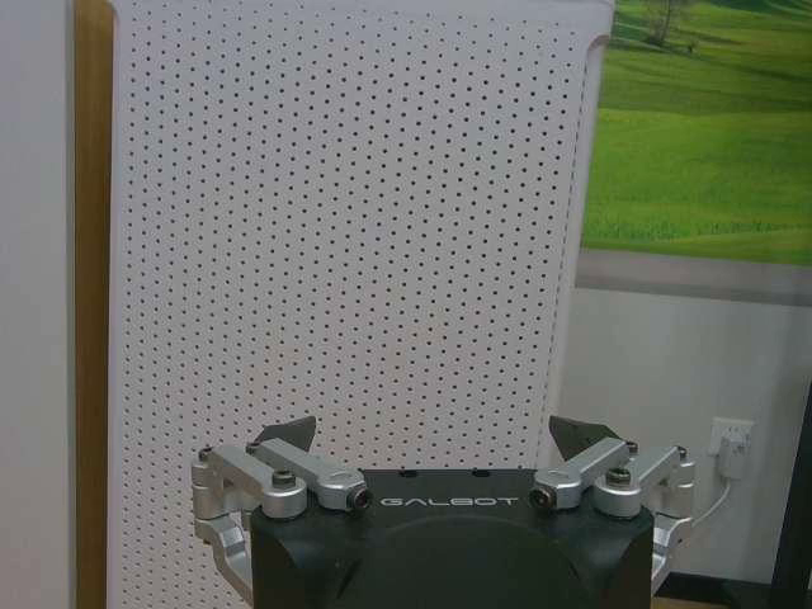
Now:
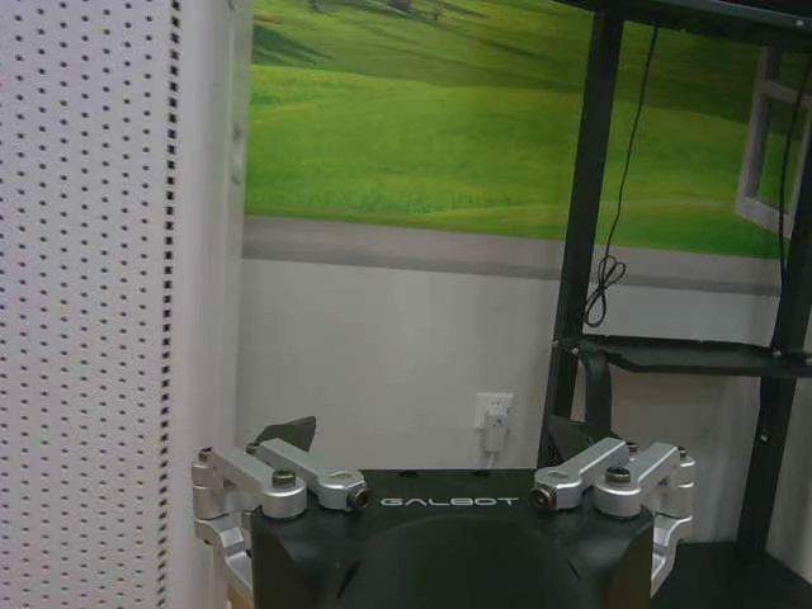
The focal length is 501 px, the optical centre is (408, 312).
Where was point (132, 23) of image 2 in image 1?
[553, 91]
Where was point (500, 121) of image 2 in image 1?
[753, 146]
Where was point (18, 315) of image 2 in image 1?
[439, 328]
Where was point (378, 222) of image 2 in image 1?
[622, 247]
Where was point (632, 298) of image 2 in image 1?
out of view
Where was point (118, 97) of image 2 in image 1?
[535, 150]
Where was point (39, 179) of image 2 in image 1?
[468, 219]
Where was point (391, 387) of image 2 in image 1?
[625, 407]
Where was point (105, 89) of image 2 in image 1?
[523, 144]
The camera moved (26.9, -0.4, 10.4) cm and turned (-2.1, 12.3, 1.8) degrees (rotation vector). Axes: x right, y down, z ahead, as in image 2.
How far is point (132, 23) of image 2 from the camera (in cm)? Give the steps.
In image 1: (553, 91)
Lens distortion: small
Corrected for the turn = (553, 91) rotated by (2.1, -12.3, -1.8) degrees = (436, 74)
Parallax in x = 436 - 132 = 304 px
Pixels from centre = 436 - 408 = 28 px
Depth = (focal length * move right - pixels from centre * move ahead) / parallax = (501 * 26.9 - 28 * 10.4) / 304 = (13476.9 - 291.2) / 304 = 13185.7 / 304 = 43.4 cm
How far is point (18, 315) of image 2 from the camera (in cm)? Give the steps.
In image 1: (439, 328)
Lens distortion: small
Corrected for the turn = (439, 328) rotated by (2.1, -12.3, -1.8) degrees = (331, 310)
Parallax in x = 331 - 18 = 313 px
Pixels from centre = 331 - 408 = -77 px
Depth = (focal length * move right - pixels from centre * move ahead) / parallax = (501 * 26.9 - (-77) * 10.4) / 313 = (13476.9 - (-800.8)) / 313 = 14277.7 / 313 = 45.6 cm
